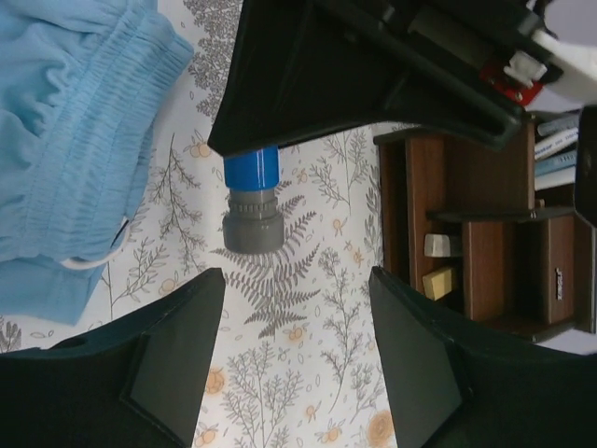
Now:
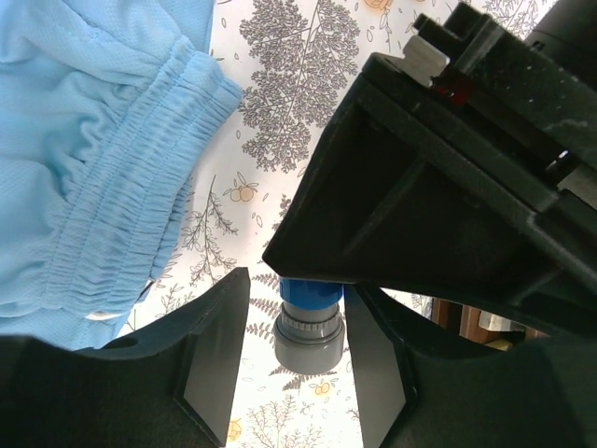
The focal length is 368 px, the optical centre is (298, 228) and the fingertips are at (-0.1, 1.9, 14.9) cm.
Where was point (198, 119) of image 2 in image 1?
[156, 69]
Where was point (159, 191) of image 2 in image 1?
[127, 131]
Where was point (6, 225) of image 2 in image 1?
out of view
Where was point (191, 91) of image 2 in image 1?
[149, 41]
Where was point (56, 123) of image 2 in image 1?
[20, 75]
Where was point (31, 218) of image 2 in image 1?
[5, 158]
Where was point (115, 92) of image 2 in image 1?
[78, 42]
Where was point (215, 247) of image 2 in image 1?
[180, 201]
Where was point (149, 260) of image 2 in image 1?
[123, 197]
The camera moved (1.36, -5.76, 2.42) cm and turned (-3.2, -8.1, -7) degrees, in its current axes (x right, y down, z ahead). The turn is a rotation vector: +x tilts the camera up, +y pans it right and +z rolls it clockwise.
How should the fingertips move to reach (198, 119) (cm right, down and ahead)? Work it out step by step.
Match in image 1: (156, 69)
Lens distortion: small
With the camera's turn undone = (156, 69) rotated by (3.2, 8.1, 7) degrees = (231, 38)
Parallax in y = 38 - 119 = -81 px
Pixels from centre = 38 - 228 = -190 px
Depth = (focal length × move down - pixels from centre × move ahead) / parallax = (368 × (-5.76) - (-190) × 2.42) / (-81) = (-2119.68 - (-459.8)) / (-81) = -1659.88 / (-81) = 20.5 cm
Right of the camera = (x - centre x) × depth / focal length = (198 - 298) × 20.5 / 368 = -5.6 cm
Down from the camera = (y - centre y) × depth / focal length = (119 - 228) × 20.5 / 368 = -6.1 cm
Offset = (right, down, depth) - fingertips = (-5.6, -6.1, 20.5) - (-0.1, 1.9, 14.9) = (-5.5, -8.0, 5.6) cm
Between the fingers? no
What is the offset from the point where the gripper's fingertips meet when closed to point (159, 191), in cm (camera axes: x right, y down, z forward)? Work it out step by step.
Match in image 1: (127, 131)
Lens distortion: small
With the camera's turn undone = (127, 131) rotated by (3.2, 8.1, 7) degrees = (198, 98)
Parallax in y = 98 - 191 = -93 px
Pixels from centre = 98 - 228 = -130 px
Depth = (focal length × move down - pixels from centre × move ahead) / parallax = (368 × (-5.76) - (-130) × 2.42) / (-93) = (-2119.68 - (-314.6)) / (-93) = -1805.08 / (-93) = 19.4 cm
Right of the camera = (x - centre x) × depth / focal length = (159 - 298) × 19.4 / 368 = -7.3 cm
Down from the camera = (y - centre y) × depth / focal length = (191 - 228) × 19.4 / 368 = -2.0 cm
Offset = (right, down, depth) - fingertips = (-7.3, -2.0, 19.4) - (-0.1, 1.9, 14.9) = (-7.2, -3.9, 4.5) cm
Between the fingers? no
